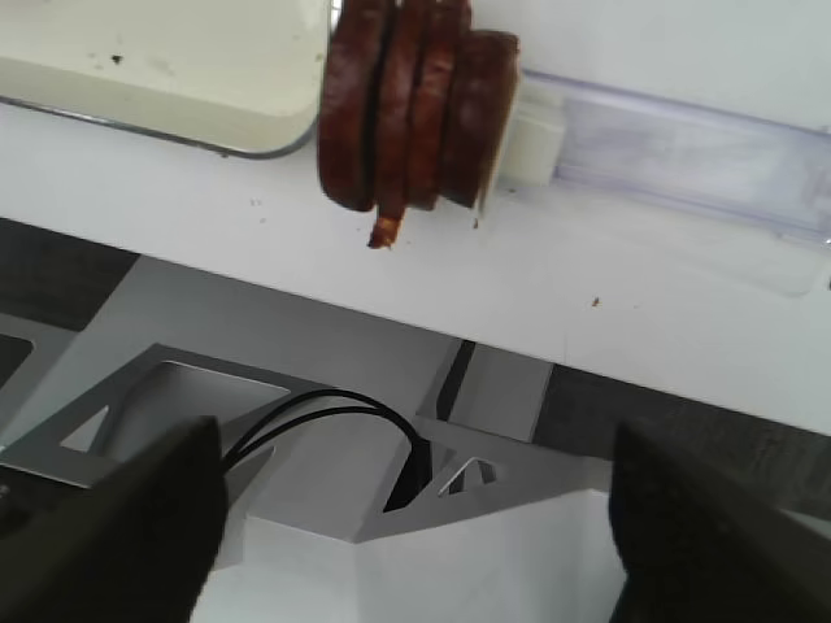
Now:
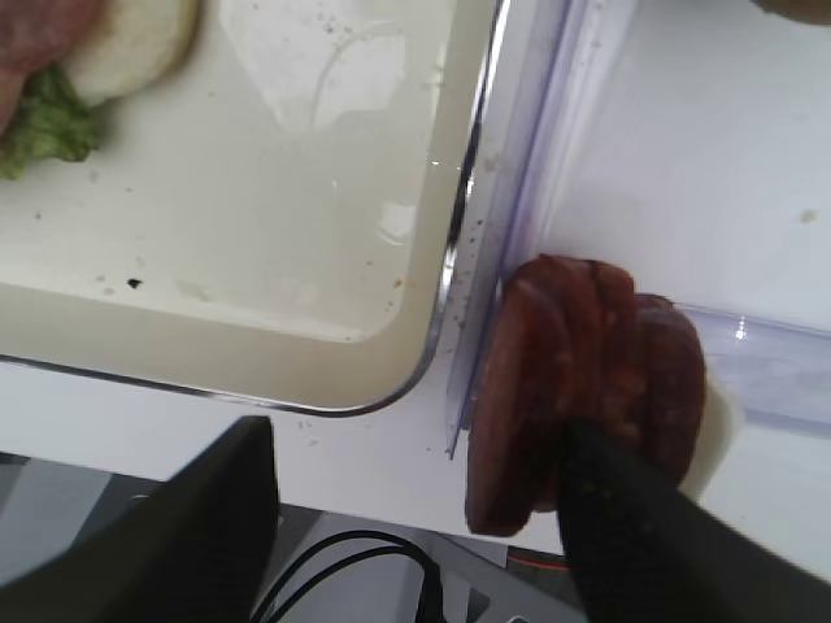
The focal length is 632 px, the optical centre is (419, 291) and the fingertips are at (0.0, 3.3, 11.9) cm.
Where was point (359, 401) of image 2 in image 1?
[275, 145]
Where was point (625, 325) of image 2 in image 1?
[447, 21]
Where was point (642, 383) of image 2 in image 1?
[451, 61]
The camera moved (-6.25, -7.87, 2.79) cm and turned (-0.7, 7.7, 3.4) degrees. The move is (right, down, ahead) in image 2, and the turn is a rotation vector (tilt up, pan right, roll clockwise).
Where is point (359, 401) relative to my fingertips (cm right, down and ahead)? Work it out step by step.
Same point in image 1: (275, 145)
Lens distortion: small
Corrected for the turn = (275, 145) rotated by (0.7, -7.7, -3.4) degrees = (173, 142)
Parallax in y = 142 − 401 = -259 px
Pixels from centre = 142 − 291 = -149 px
Depth = (focal length × move down − pixels from centre × move ahead) ÷ parallax = (632 × (-7.87) − (-149) × 2.79) ÷ (-259) = (-4973.84 − (-415.71)) ÷ (-259) = -4558.13 ÷ (-259) = 17.6 cm
Right of the camera = (x − centre x) × depth ÷ focal length = (359 − 419) × 17.6 ÷ 632 = -1.7 cm
Down from the camera = (y − centre y) × depth ÷ focal length = (401 − 291) × 17.6 ÷ 632 = 3.1 cm
From the fingertips = (right, down, depth) − fingertips = (-1.7, 3.1, 17.6) − (0.0, 3.3, 11.9) = (-1.7, -0.2, 5.7) cm
Between the fingers? no
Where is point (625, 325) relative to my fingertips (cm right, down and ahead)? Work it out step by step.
Same point in image 1: (447, 21)
Lens distortion: small
Corrected for the turn = (447, 21) rotated by (0.7, -7.7, -3.4) degrees = (345, 12)
Parallax in y = 12 − 325 = -313 px
Pixels from centre = 12 − 291 = -279 px
Depth = (focal length × move down − pixels from centre × move ahead) ÷ parallax = (632 × (-7.87) − (-279) × 2.79) ÷ (-313) = (-4973.84 − (-778.41)) ÷ (-313) = -4195.43 ÷ (-313) = 13.4 cm
Right of the camera = (x − centre x) × depth ÷ focal length = (625 − 419) × 13.4 ÷ 632 = 4.4 cm
Down from the camera = (y − centre y) × depth ÷ focal length = (325 − 291) × 13.4 ÷ 632 = 0.7 cm
From the fingertips = (right, down, depth) − fingertips = (4.4, 0.7, 13.4) − (0.0, 3.3, 11.9) = (4.4, -2.6, 1.5) cm
Between the fingers? no
